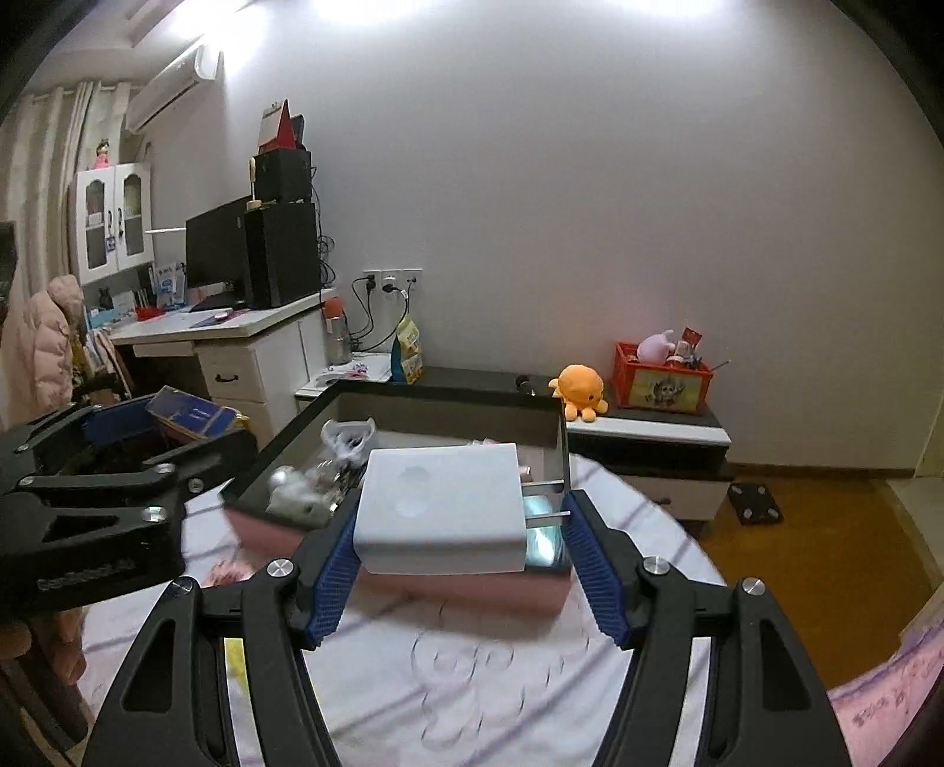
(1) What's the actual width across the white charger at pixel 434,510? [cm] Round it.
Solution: 5 cm
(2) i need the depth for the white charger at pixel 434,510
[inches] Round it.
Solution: 4 in
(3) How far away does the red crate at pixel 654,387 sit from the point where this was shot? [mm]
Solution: 1059 mm
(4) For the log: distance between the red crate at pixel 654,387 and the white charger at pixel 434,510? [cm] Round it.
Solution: 114 cm
